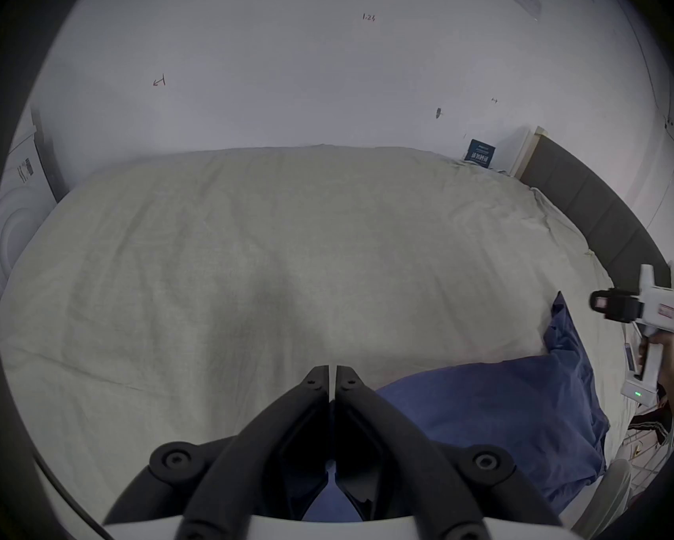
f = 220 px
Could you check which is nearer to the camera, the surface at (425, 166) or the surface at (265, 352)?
Closer: the surface at (265, 352)
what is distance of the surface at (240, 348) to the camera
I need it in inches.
About 8.4 inches.
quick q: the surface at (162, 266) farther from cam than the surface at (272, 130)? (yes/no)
No
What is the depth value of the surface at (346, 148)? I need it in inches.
Roughly 25.8 inches from the viewpoint.
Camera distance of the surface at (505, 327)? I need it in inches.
Roughly 10.9 inches from the viewpoint.
